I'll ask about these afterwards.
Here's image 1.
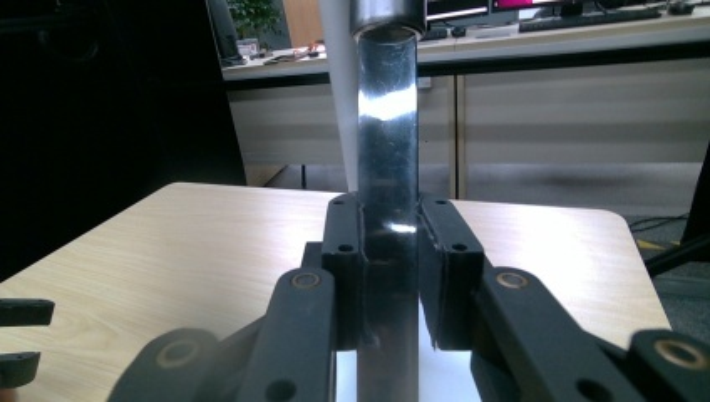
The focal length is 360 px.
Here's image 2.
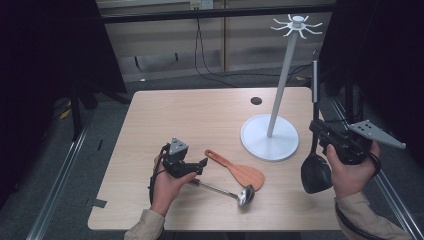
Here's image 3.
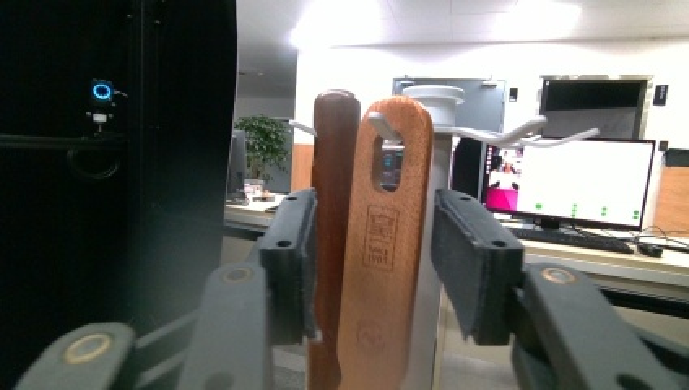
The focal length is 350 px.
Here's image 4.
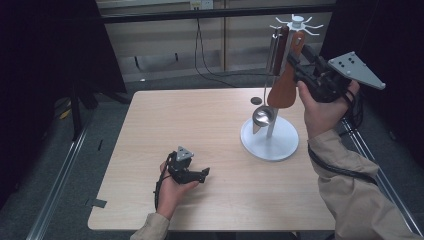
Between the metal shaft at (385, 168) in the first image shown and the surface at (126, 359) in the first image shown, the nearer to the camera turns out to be the metal shaft at (385, 168) in the first image shown.
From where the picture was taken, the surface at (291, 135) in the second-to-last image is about 5.27 m away.
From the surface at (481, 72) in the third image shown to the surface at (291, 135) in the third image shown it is 2.72 m.
